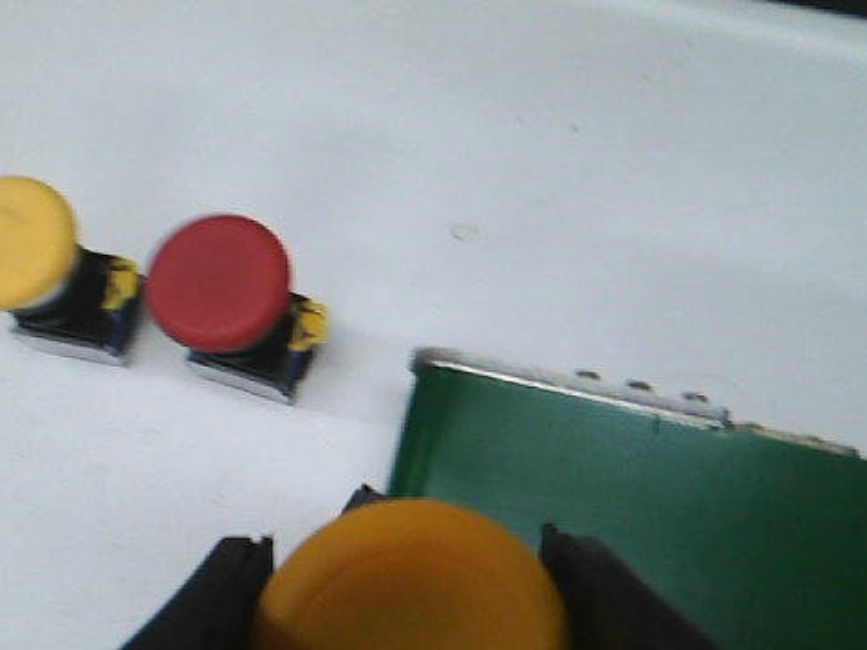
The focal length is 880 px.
The width across the red button located at 217,275 works out to 3.7 centimetres.
From the viewpoint of this photo, the yellow button located at 6,235 is 23.9 centimetres away.
The vector from the red button located at 217,275 to the yellow button located at 6,235 has a length of 5.9 centimetres.
